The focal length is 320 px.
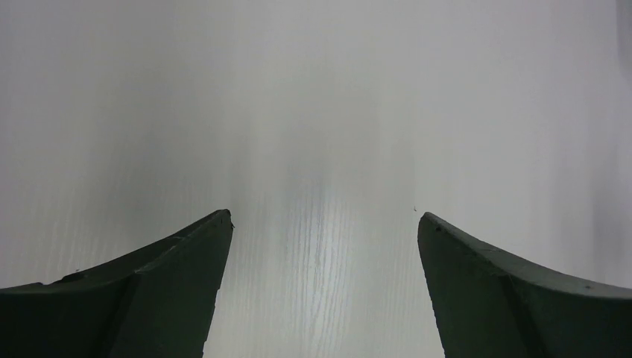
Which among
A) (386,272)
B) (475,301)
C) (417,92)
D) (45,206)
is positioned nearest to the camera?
(475,301)

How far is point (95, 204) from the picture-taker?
20.5 centimetres

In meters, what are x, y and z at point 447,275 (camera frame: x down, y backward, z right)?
(0.034, -0.112, 0.044)

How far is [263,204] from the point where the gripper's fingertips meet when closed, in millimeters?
108

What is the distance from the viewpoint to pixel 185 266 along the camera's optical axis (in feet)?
0.33

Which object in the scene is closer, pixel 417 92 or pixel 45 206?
pixel 45 206

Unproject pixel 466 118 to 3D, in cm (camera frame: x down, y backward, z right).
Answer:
(-6.3, -33.8, 15.3)

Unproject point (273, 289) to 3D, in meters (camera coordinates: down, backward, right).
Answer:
(0.084, -0.246, -0.036)

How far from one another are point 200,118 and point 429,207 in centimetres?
21.9

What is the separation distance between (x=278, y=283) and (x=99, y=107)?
0.574 ft

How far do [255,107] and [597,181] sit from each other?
45.7cm

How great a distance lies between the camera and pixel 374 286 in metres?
0.28

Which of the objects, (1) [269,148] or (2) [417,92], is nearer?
(1) [269,148]

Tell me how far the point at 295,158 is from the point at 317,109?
4.7 centimetres

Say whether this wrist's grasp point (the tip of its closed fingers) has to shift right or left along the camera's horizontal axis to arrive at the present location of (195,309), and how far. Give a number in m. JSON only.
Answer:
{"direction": "left", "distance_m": 0.043}

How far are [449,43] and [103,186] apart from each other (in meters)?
0.34

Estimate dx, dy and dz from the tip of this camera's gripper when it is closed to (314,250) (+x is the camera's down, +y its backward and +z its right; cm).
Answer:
(3.9, -11.2, -0.5)

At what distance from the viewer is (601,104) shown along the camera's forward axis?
44.1cm

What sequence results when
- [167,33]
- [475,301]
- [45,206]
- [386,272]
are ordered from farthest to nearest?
[386,272], [167,33], [45,206], [475,301]

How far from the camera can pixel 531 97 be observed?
1.260ft

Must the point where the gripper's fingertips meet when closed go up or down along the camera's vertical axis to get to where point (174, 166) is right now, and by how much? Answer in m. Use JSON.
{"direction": "up", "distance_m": 0.028}

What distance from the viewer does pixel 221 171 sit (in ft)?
0.78

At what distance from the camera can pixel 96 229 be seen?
205 millimetres

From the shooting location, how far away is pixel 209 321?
125mm

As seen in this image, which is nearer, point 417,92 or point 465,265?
point 465,265

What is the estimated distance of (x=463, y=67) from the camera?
1.125 ft

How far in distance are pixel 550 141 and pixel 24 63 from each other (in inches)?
19.83
